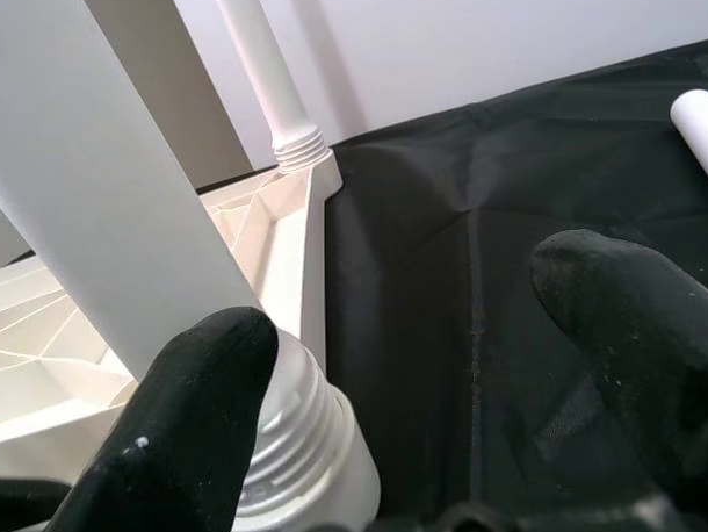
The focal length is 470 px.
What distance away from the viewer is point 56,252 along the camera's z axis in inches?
3.95

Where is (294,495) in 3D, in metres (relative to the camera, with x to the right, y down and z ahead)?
(-0.017, 0.064, 0.132)

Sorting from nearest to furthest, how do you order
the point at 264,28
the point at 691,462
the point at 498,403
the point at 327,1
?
the point at 691,462
the point at 498,403
the point at 264,28
the point at 327,1

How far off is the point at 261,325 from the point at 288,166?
37.6 cm

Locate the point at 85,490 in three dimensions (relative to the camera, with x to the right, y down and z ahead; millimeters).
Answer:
(-32, 27, 58)

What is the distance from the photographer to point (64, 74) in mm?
96

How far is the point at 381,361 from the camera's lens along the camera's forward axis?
24.1 cm

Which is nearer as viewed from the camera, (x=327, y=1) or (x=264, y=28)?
(x=264, y=28)

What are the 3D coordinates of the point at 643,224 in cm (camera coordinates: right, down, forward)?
(16.5, -2.3, 26.4)

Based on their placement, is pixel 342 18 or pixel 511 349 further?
pixel 342 18

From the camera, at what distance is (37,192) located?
9.7cm

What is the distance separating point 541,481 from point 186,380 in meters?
0.15

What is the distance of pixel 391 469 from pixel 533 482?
0.172ft

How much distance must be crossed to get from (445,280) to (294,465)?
18.6cm

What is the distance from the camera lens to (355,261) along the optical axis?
0.34 metres

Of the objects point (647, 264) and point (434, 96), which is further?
point (434, 96)

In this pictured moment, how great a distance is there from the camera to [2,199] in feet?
0.31

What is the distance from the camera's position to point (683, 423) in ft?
0.20

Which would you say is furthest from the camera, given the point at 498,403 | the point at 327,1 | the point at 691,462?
the point at 327,1

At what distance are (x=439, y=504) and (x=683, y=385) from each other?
0.13 m

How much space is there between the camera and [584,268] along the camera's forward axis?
0.273 ft

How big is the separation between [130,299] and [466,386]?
6.28 inches

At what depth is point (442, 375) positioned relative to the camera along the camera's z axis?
22.6cm
